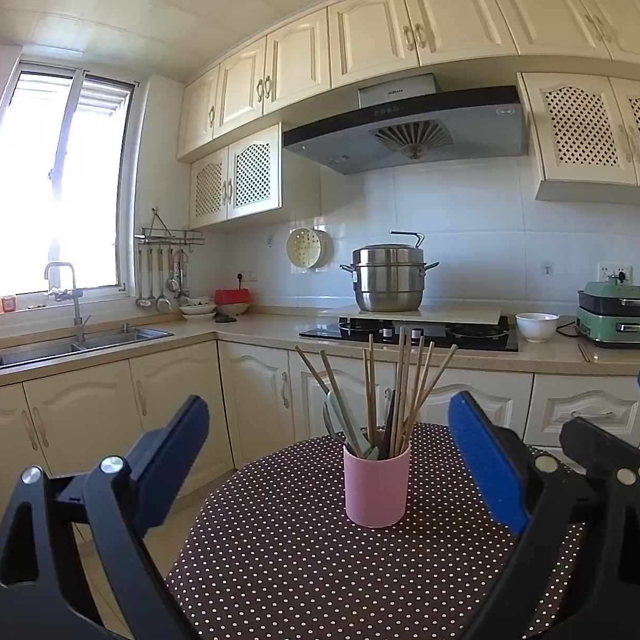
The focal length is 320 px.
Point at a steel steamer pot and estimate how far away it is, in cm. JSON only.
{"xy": [390, 279], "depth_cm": 113.4}
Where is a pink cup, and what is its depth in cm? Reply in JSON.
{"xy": [377, 485], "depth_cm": 32.7}
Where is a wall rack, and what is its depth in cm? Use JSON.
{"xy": [167, 241], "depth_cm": 167.9}
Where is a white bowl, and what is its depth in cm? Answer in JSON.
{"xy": [537, 326], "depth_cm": 83.9}
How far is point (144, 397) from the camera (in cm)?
103.7
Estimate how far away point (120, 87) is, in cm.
131.9
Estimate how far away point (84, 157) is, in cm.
125.9
